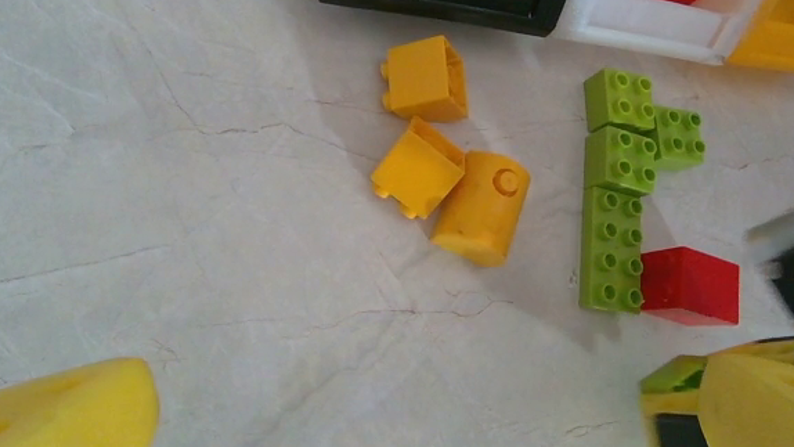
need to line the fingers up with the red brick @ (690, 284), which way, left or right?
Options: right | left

right

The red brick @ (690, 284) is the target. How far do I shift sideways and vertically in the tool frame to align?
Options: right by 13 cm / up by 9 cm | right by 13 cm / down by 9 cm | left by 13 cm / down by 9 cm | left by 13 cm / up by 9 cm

right by 13 cm / down by 9 cm

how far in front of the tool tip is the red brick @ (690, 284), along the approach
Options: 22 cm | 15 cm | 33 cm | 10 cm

15 cm

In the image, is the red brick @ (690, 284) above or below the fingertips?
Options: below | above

above

